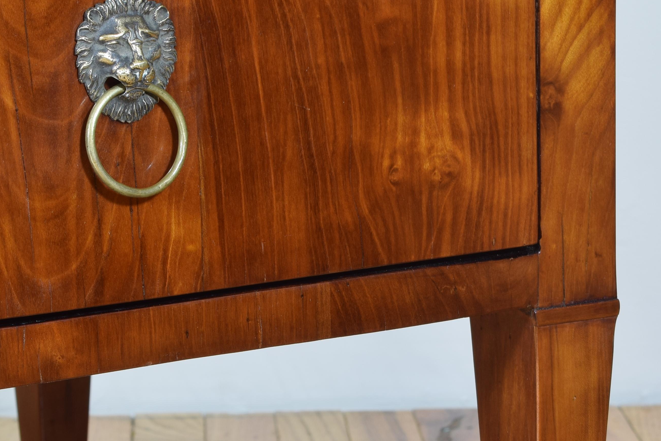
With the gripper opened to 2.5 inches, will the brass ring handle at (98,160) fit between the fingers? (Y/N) Y
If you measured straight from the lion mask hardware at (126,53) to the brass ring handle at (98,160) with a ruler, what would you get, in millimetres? Roughly 45 millimetres
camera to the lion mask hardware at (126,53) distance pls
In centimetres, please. Roughly 92.4 centimetres
